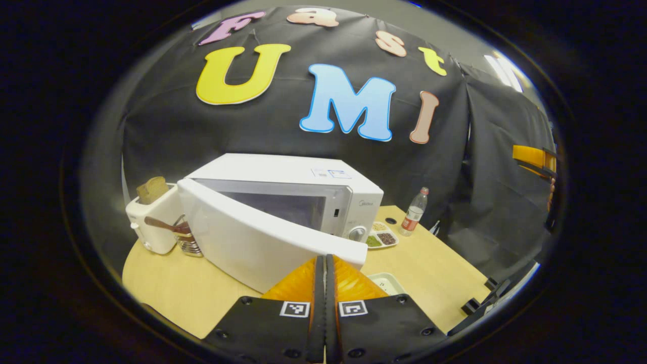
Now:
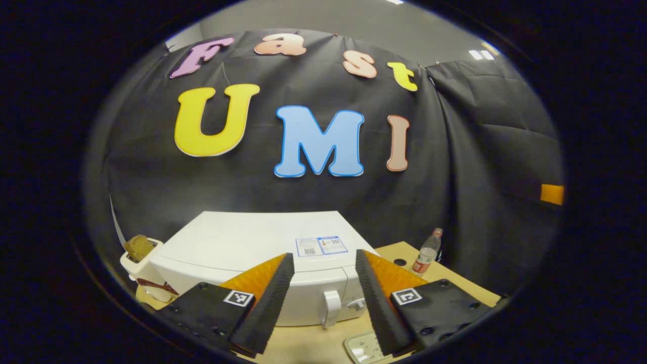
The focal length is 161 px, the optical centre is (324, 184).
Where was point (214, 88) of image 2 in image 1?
[243, 47]
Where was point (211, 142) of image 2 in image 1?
[234, 91]
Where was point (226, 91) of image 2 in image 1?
[256, 49]
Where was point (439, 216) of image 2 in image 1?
[446, 194]
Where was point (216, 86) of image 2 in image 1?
[245, 46]
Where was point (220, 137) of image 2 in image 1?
[245, 86]
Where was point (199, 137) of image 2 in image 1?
[222, 87]
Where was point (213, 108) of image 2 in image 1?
[240, 64]
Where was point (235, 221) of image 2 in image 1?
[257, 165]
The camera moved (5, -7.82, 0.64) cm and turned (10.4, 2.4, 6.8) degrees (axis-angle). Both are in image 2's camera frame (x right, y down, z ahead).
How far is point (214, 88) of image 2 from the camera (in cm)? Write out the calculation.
Same point in image 1: (243, 47)
Lens distortion: too large to triangulate
Depth by eye ≈ 44.7 cm
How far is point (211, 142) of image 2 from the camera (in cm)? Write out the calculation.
Same point in image 1: (234, 91)
Lens distortion: too large to triangulate
Depth by eye ≈ 49.8 cm
